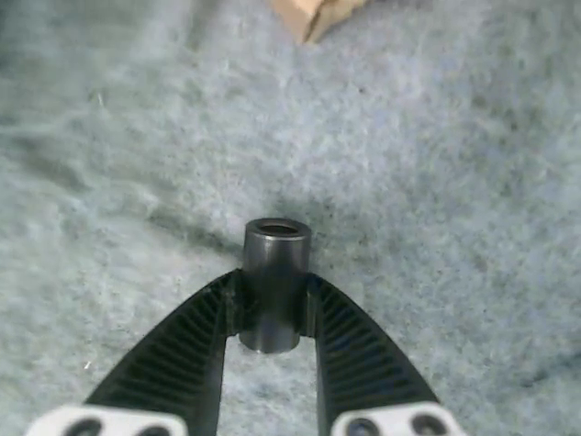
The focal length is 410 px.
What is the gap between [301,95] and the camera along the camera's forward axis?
11.9 centimetres

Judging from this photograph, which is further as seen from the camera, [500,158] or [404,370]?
[500,158]

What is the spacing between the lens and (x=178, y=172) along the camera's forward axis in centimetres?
12.2

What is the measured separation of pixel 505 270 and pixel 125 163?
122 millimetres

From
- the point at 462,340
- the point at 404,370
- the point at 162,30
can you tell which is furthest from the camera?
the point at 462,340

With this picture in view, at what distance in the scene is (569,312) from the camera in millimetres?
136

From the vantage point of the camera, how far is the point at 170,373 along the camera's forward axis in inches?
3.41

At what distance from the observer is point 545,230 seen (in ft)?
0.425

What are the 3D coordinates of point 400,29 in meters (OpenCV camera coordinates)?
(0.031, -0.052, 0.115)

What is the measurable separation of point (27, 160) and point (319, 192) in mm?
85

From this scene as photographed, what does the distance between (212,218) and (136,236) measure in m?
0.023

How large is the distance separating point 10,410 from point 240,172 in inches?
4.35

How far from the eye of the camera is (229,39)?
0.115 metres

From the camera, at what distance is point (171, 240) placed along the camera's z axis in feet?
0.415

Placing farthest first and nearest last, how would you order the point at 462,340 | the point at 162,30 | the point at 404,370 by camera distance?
the point at 462,340 → the point at 162,30 → the point at 404,370

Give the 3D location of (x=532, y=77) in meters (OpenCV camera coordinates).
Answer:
(0.070, -0.041, 0.119)

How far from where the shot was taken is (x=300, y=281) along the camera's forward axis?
11.6 cm

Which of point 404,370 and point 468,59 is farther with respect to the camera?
point 468,59

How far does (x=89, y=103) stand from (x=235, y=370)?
9.3 cm

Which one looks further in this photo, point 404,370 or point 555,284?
point 555,284

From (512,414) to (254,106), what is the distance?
13.7 cm

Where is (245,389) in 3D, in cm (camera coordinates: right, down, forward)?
(-1.5, 5.7, 13.9)

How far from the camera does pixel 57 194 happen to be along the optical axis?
0.401ft
